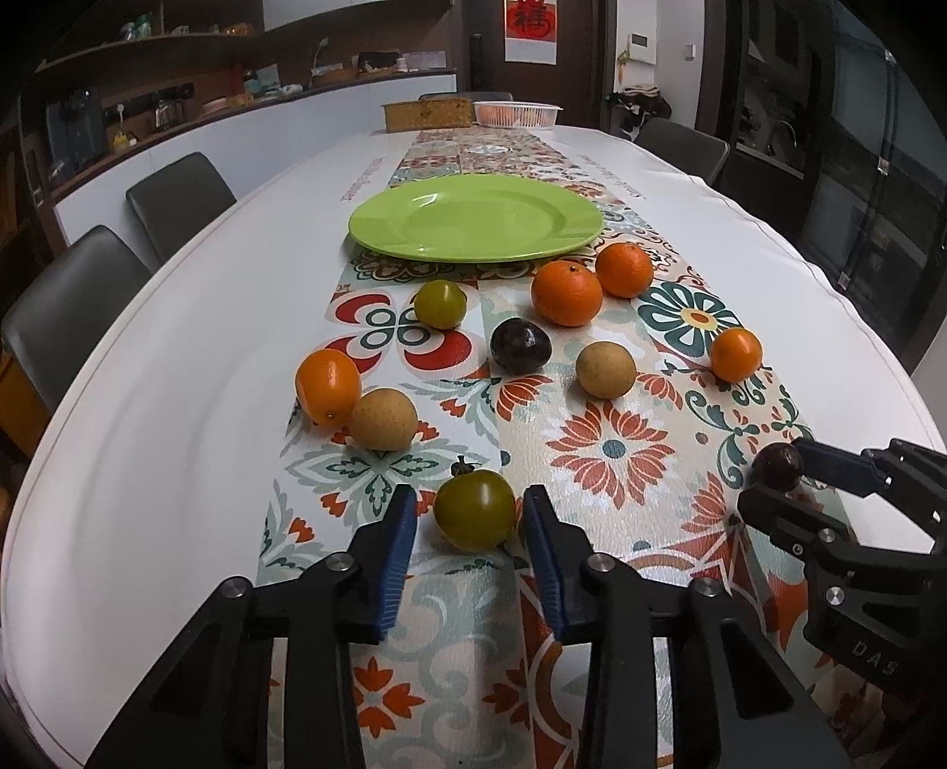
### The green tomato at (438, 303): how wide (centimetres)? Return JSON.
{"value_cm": 2.9}

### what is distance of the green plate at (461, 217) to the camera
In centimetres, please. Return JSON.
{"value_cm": 30.4}

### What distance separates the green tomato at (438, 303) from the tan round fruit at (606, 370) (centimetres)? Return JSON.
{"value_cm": 9.4}

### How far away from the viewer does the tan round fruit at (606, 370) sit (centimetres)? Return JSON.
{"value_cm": 15.4}

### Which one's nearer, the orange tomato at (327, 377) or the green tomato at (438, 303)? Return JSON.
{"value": "orange tomato"}

